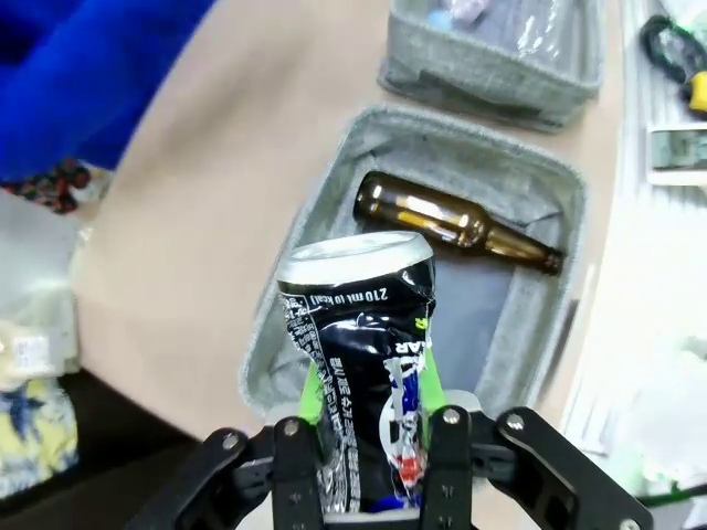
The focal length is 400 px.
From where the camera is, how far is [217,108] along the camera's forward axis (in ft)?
1.51

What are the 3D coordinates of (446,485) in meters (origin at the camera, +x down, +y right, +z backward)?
(0.048, 0.020, -0.079)

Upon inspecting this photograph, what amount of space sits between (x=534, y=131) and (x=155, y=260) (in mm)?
457

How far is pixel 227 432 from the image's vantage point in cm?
10.5

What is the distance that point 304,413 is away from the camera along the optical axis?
113mm

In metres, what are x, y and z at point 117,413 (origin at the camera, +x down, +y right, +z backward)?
(0.201, -0.335, -0.472)

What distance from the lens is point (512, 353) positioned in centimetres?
34.9

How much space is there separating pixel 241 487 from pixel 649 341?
56.5 centimetres

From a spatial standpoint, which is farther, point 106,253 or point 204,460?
point 106,253

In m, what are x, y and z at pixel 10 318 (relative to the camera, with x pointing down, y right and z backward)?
(0.056, -0.407, -0.345)

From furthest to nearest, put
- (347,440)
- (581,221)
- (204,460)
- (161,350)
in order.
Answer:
1. (161,350)
2. (581,221)
3. (347,440)
4. (204,460)

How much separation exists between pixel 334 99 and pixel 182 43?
28.4 centimetres

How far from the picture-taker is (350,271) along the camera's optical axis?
110mm

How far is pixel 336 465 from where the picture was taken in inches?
4.56

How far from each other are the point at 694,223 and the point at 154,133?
0.81 metres

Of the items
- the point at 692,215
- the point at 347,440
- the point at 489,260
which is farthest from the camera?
the point at 692,215

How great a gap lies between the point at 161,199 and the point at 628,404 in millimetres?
667

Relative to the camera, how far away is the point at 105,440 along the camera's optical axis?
0.44 metres

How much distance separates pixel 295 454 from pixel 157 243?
417mm

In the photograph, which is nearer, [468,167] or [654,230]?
[468,167]

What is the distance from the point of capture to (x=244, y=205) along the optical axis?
1.403 ft

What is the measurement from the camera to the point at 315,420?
0.11 meters

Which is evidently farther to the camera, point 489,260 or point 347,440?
point 489,260
